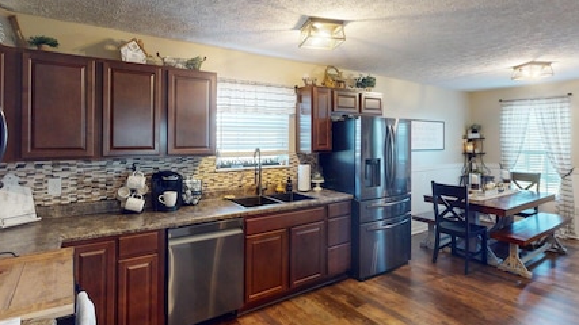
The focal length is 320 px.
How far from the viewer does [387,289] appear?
328cm

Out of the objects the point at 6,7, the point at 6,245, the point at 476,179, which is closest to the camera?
the point at 6,245

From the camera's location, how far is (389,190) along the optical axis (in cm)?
361

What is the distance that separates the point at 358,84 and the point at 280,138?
1189mm

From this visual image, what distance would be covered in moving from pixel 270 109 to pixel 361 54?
3.77ft

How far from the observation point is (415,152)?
5.01 metres

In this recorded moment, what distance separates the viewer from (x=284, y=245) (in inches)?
118

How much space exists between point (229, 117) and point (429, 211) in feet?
10.8

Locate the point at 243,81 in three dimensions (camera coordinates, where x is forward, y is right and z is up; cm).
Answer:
(331, -47, 85)

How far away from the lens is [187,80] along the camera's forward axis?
2675mm

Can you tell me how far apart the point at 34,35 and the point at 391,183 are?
3470 mm

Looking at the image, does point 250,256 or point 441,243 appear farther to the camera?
point 441,243

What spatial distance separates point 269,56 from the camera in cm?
347

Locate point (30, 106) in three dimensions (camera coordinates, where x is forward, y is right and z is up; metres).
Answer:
(2.14, -1.68, 0.38)

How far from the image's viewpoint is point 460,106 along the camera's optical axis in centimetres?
573

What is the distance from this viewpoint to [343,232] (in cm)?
342

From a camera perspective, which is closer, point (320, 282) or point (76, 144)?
point (76, 144)

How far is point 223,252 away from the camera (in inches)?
102

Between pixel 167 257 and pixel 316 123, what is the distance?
197cm

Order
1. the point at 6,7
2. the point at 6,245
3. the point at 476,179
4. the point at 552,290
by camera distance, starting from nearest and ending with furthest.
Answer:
1. the point at 6,245
2. the point at 6,7
3. the point at 552,290
4. the point at 476,179

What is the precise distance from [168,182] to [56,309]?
5.11 ft

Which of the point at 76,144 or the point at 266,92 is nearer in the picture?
the point at 76,144

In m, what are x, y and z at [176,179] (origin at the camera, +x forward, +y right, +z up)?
(2.71, -0.92, -0.13)
